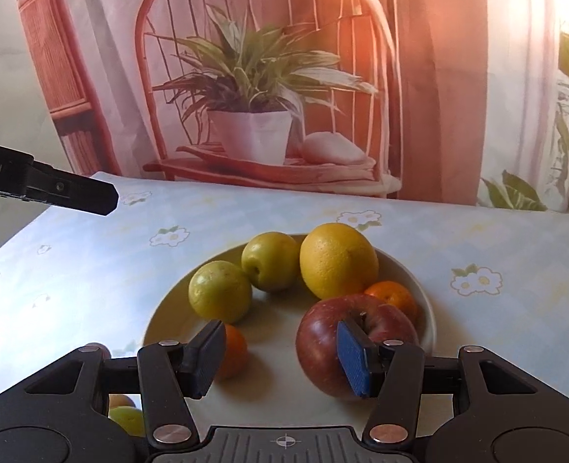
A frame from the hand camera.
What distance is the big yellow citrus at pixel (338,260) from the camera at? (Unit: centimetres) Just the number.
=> 23.8
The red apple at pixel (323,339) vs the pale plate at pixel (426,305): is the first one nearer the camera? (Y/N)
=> Y
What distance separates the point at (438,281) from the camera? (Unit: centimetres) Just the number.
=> 27.5
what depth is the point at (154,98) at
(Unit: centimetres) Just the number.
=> 55.6
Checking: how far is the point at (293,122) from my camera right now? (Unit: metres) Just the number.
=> 0.483
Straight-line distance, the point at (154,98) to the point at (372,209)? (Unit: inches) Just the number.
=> 16.0
